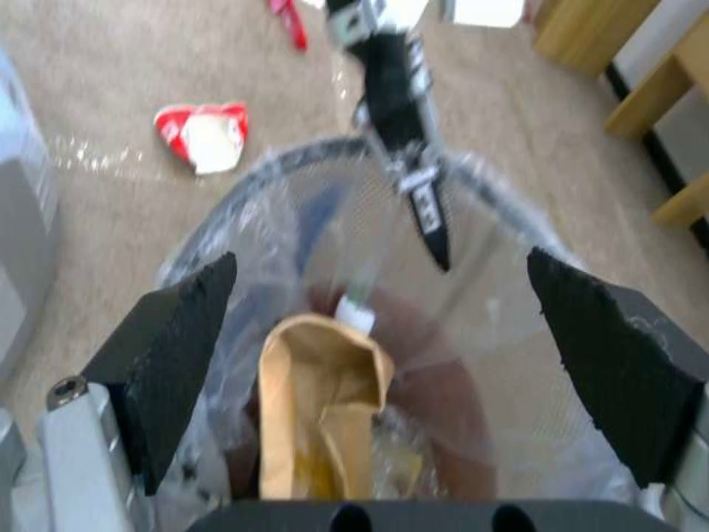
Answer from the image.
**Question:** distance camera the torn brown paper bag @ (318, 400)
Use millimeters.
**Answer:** around 268 millimeters

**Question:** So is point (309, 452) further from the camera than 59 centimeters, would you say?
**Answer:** no

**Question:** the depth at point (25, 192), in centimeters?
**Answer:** around 40.6 centimeters

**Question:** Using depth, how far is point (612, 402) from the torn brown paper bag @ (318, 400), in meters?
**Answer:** around 0.208 meters

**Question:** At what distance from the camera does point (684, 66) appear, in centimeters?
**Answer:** around 111.1 centimeters

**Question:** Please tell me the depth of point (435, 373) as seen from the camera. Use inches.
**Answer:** around 12.0 inches

